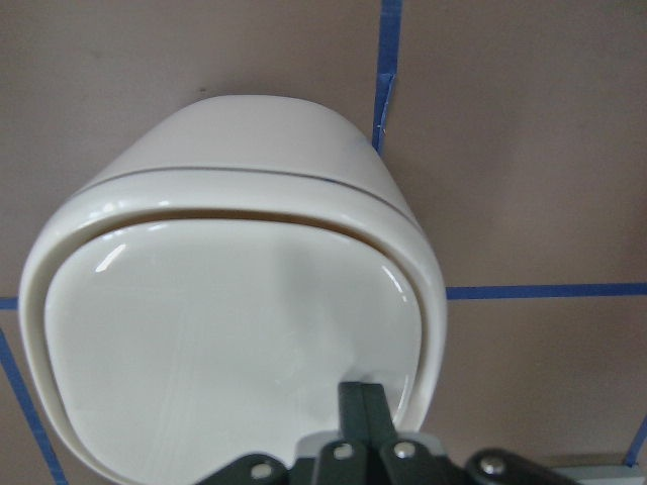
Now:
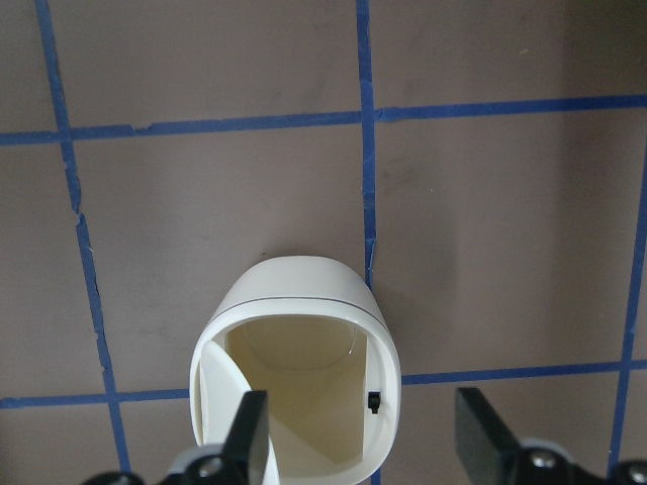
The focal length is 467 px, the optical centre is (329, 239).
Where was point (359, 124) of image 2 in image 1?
out of view
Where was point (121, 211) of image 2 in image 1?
out of view
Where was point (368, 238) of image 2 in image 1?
[383, 74]
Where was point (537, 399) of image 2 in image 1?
[594, 324]
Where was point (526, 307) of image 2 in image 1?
[614, 200]
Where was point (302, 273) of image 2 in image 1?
[265, 123]
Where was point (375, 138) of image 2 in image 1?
out of view
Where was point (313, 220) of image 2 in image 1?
[291, 33]
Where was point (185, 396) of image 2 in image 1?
hidden
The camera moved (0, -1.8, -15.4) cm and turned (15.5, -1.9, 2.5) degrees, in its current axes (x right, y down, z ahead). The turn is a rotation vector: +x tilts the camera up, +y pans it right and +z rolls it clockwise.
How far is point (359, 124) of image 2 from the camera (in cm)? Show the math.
Same point in image 1: out of view, so can't triangulate
Depth ~ 37.4 cm
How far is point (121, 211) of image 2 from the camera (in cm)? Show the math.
Same point in image 1: out of view, so can't triangulate
Depth ~ 38.7 cm
